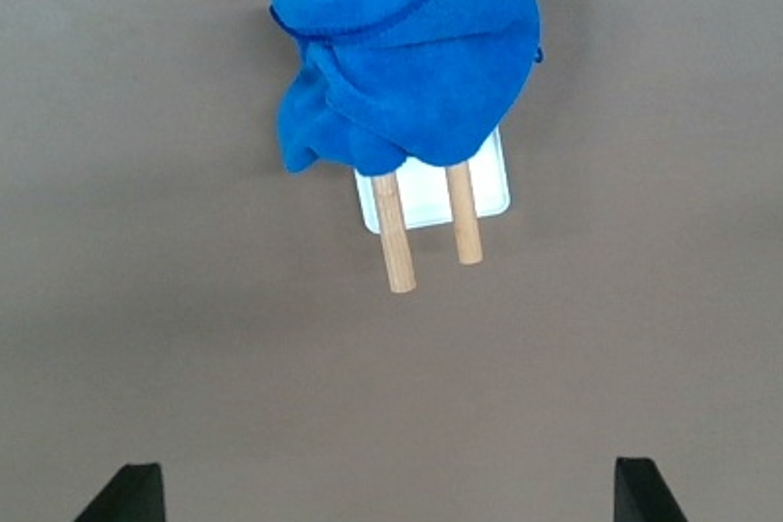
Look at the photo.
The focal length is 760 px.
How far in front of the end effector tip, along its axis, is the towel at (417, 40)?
About 240 millimeters
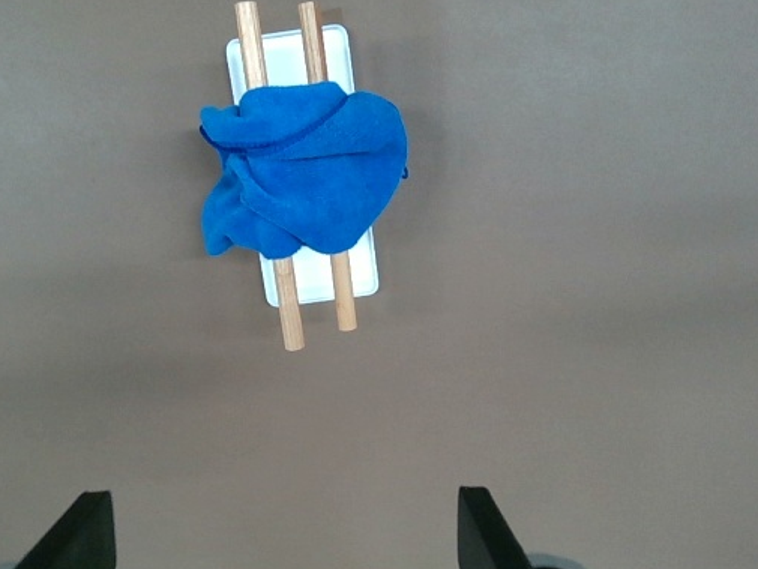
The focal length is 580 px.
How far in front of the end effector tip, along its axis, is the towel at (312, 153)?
About 236 millimeters
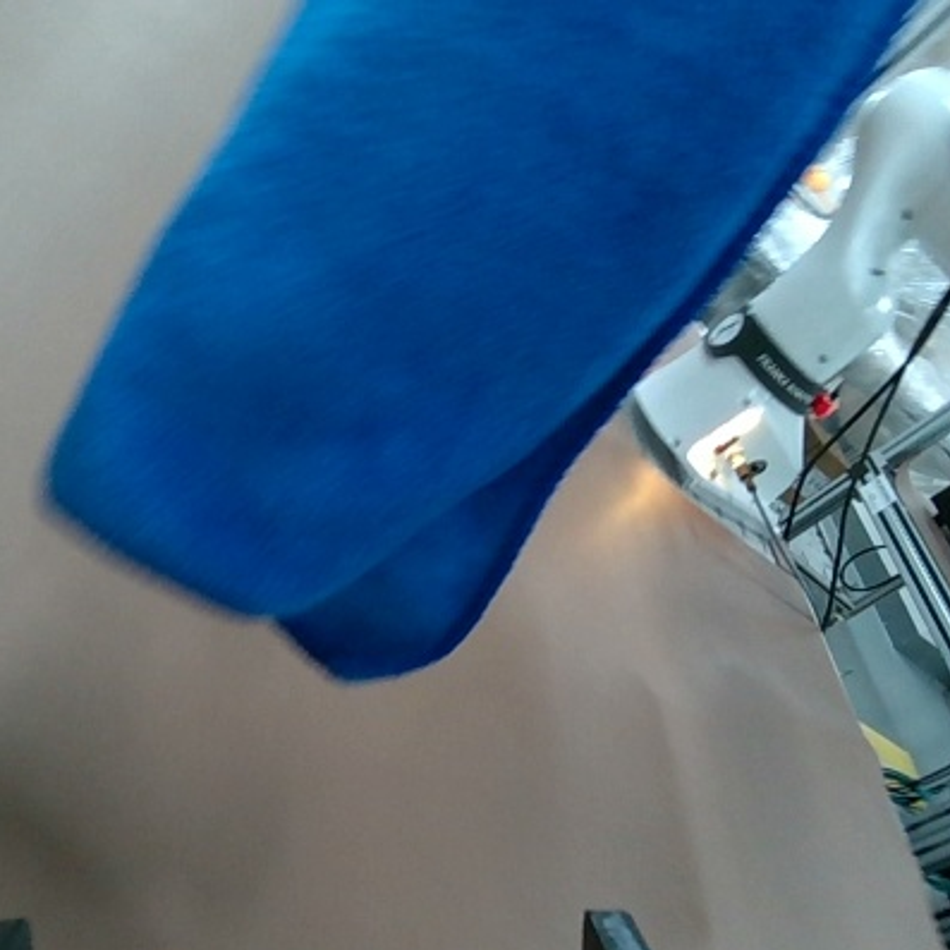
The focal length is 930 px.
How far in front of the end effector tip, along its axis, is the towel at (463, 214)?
About 43 millimeters
